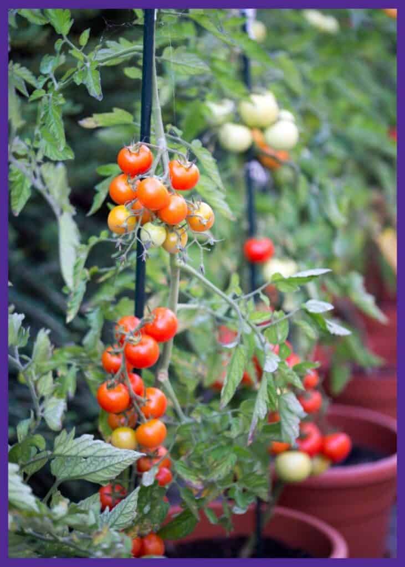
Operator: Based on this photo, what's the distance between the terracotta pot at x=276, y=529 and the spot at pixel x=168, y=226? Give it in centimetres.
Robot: 51 cm.
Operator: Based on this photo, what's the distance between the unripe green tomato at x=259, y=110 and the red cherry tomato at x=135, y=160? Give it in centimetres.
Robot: 44 cm.
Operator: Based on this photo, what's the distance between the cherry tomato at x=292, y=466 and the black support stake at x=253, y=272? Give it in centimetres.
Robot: 25 cm.
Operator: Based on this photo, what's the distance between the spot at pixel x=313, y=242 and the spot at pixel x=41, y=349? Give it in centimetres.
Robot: 58 cm.
